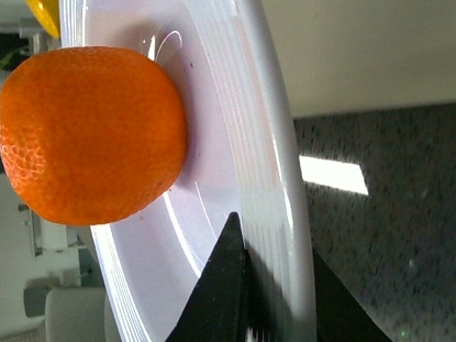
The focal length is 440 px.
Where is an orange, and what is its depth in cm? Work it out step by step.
Location: (91, 117)
Edge pixels: (88, 48), (96, 224)
Apparent size = sqrt((96 - 88)**2 + (224 - 48)**2) = 176 px
Actual size ~ 6.2 cm
Depth = focal length * actual size / apparent size = 440 * 6.2 / 176 = 15.5 cm
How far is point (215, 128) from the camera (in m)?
0.15
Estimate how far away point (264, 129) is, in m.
0.07
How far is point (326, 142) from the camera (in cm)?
21.9
